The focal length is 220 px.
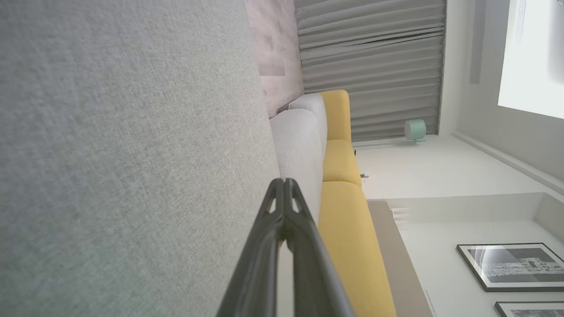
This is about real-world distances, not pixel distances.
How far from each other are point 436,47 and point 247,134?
3.864 metres

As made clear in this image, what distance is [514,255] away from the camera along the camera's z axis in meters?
1.432

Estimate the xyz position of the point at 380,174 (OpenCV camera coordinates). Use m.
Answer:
(1.111, 0.077, 2.402)

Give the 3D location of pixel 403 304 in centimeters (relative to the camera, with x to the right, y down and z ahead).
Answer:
(61.7, 69.5, 106.1)

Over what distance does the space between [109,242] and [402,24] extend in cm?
390.7

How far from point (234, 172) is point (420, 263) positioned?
186.5 centimetres

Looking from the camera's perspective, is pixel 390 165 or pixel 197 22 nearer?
pixel 197 22

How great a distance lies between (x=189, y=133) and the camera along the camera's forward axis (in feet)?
0.528

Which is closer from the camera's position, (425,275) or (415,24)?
(425,275)

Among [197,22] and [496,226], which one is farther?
[496,226]

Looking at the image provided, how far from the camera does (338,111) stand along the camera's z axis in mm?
2719

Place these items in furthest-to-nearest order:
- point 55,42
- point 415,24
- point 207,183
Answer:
point 415,24 → point 207,183 → point 55,42

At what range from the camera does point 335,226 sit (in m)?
1.223

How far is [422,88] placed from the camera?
10.416 ft

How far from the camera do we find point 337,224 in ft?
4.059

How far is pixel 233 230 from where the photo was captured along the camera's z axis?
0.210 m

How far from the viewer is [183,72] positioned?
0.524 feet

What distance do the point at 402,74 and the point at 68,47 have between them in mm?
3846

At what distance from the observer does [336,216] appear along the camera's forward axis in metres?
1.303

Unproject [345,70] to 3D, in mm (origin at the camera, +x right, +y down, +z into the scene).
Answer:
(979, -1497, 3298)

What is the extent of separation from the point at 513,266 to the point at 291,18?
3.341 metres

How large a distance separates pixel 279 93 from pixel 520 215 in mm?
2353

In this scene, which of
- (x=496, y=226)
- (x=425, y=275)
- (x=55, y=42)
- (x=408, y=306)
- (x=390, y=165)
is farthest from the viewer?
(x=390, y=165)
